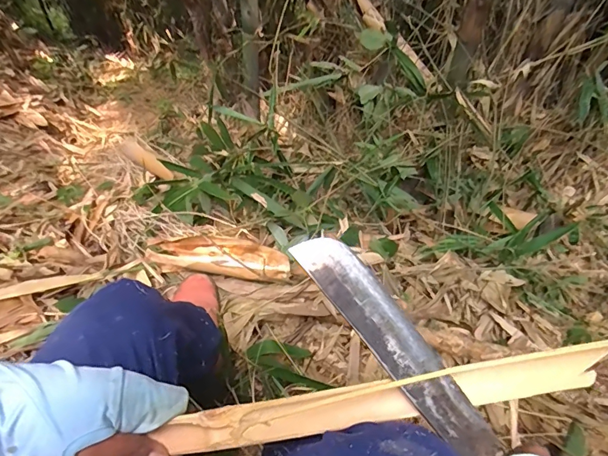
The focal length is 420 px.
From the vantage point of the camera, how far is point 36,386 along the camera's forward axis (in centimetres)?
31.2

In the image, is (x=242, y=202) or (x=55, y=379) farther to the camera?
(x=242, y=202)

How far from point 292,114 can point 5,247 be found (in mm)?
1225

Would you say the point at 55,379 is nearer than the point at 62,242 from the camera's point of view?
Yes

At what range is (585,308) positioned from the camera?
1682 mm

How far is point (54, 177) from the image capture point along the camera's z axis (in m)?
2.262

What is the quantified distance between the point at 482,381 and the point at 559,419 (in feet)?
3.007

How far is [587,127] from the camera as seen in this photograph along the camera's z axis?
5.445 ft

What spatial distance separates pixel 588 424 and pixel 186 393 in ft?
3.447

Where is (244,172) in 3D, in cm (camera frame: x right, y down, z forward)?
(-18.6, -17.4, 133.4)

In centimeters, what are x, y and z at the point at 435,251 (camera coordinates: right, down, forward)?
(45.6, 8.1, 146.8)

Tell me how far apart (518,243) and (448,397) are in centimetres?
130.2

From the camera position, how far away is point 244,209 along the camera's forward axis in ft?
4.369

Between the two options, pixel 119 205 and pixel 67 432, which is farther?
pixel 119 205

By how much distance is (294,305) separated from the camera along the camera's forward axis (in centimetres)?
97.4

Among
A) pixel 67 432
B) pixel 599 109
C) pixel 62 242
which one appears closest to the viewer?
pixel 67 432

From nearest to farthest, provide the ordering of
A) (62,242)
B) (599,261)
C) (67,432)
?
(67,432)
(62,242)
(599,261)

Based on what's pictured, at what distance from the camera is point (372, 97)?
1678mm

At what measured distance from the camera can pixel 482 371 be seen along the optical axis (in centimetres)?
32.1

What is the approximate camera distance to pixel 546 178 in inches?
73.06

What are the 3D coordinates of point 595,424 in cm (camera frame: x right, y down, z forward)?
(67.8, 45.7, 98.6)

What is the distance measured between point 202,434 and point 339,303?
14.9cm

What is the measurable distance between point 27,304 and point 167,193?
53.3cm
